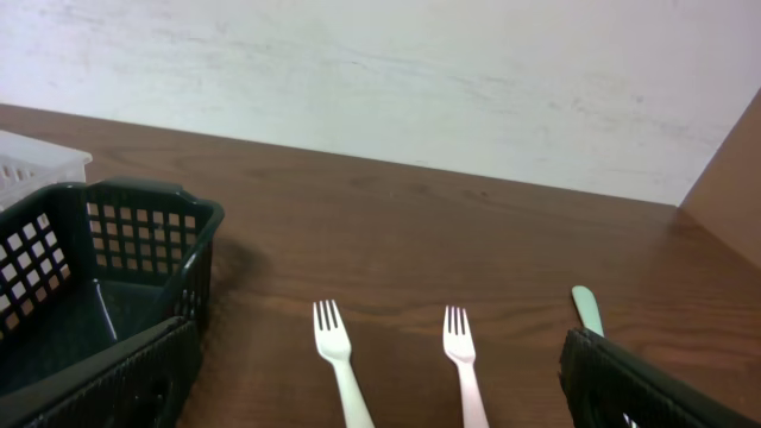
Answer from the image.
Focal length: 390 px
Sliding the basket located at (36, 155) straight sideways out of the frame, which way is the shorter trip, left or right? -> left
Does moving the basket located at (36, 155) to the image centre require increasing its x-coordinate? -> yes
